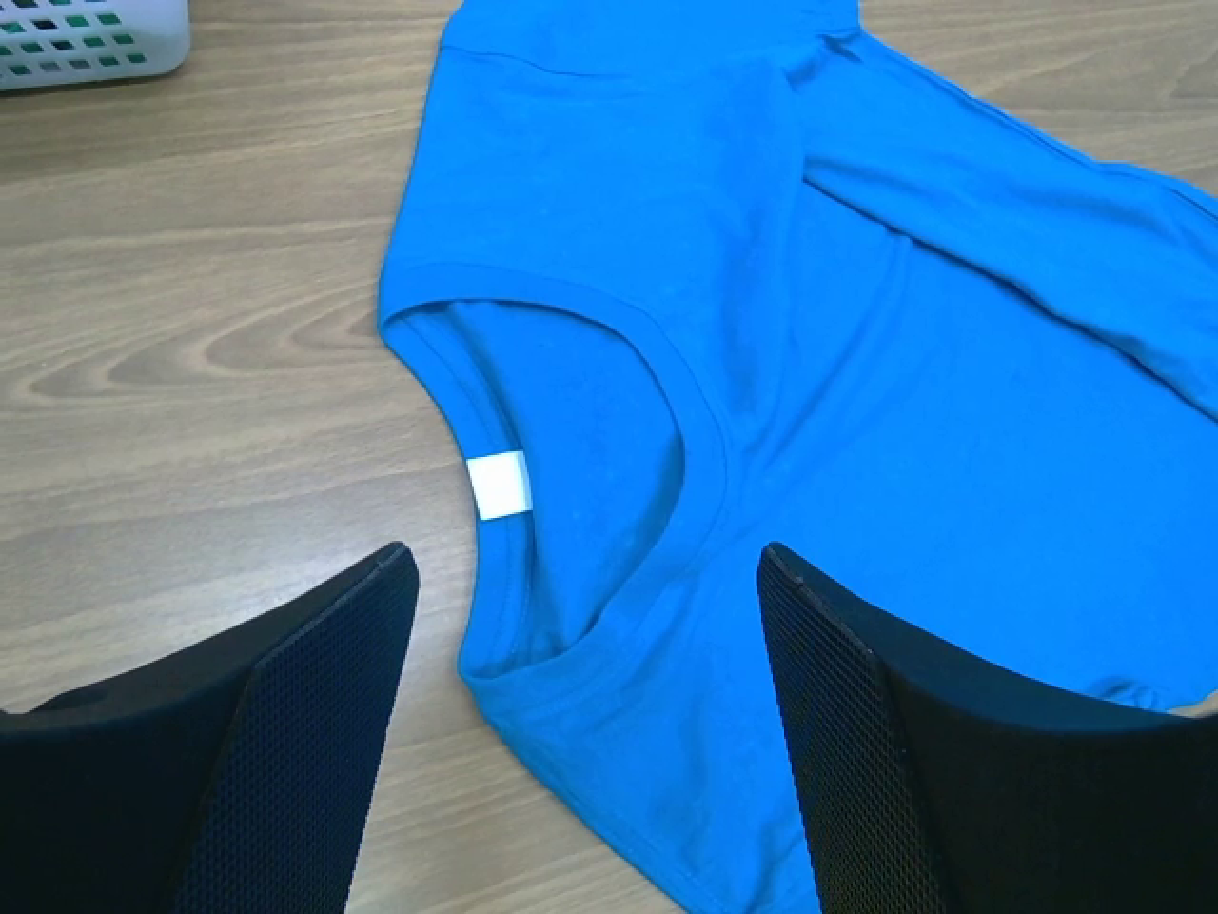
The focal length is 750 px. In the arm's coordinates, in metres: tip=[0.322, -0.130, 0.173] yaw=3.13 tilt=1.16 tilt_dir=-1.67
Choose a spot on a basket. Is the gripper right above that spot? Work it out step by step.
Basket: pixel (58, 42)
Where the gripper would land: (527, 618)
Offset right in the picture ≈ -0.183 m
Offset up in the picture ≈ 0.208 m
Picture right, in the arm's axes = (cos(yaw), sin(yaw)) = (cos(3.13), sin(3.13)) = (-1.000, 0.012)
Picture up, in the arm's axes = (-sin(yaw), cos(yaw)) = (-0.012, -1.000)
Move = offset right * picture right + offset up * picture up = -0.183 * (-1.000, 0.012) + 0.208 * (-0.012, -1.000) = (0.181, -0.210) m
New position = tip + move = (0.322, -0.130) + (0.181, -0.210) = (0.503, -0.340) m
Distance to move = sqrt(0.181^2 + (-0.210)^2) = 0.277 m
Lined up (within 0.02 m)? 0.277 >= 0.02, so no
